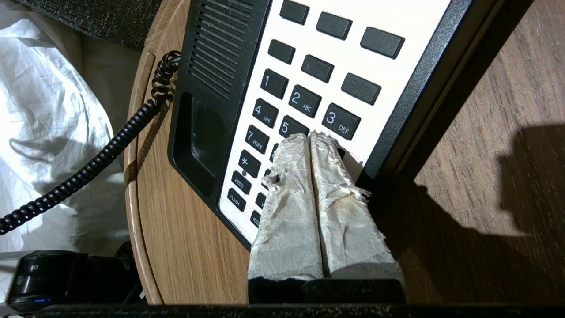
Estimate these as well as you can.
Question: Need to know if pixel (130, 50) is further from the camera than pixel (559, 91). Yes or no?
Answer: Yes.

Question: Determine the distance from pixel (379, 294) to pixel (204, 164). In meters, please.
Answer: 0.171 m.

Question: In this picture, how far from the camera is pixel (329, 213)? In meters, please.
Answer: 0.083 m.

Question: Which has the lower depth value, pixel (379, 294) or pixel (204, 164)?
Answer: Pixel (379, 294).

